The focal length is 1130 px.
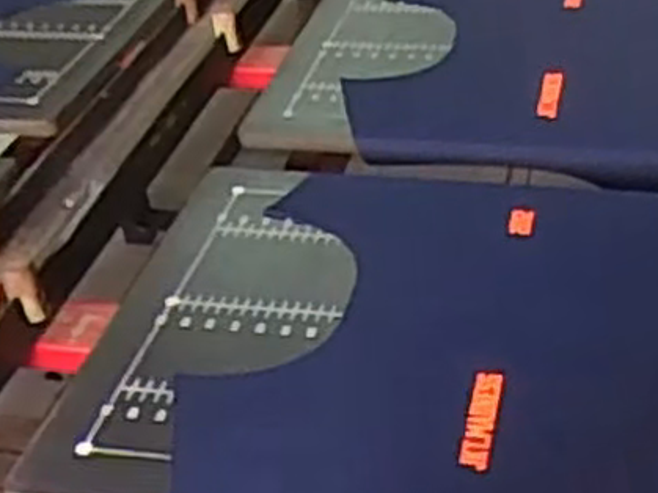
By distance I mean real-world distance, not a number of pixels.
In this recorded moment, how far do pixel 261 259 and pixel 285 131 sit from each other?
0.24m

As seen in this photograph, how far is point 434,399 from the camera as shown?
2.701 feet

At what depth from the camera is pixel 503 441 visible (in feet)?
2.53

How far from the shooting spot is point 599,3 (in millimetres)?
1327

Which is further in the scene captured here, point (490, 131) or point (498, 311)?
point (490, 131)

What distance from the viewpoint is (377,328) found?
0.88 meters

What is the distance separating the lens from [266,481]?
769 mm

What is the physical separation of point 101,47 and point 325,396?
670mm

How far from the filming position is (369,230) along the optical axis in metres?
1.01

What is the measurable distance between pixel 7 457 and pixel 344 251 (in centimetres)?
33.3

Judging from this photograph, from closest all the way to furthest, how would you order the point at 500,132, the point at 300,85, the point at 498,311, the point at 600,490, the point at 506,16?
the point at 600,490, the point at 498,311, the point at 500,132, the point at 300,85, the point at 506,16

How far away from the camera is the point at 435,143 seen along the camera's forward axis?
44.18 inches

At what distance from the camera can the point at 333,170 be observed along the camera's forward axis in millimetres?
1134

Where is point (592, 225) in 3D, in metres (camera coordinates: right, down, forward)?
(0.229, -0.018, 0.966)

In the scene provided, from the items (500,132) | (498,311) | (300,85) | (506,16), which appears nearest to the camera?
(498,311)

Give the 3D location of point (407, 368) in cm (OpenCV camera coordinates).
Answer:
(6.0, 9.0, 84.7)

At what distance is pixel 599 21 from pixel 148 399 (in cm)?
73.0

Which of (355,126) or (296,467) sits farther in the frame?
(355,126)

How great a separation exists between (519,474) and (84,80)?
798mm

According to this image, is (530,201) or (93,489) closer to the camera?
(93,489)

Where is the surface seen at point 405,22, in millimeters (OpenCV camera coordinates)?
(95, -273, 1373)

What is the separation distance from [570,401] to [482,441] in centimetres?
8.1

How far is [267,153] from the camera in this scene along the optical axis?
115.0 centimetres
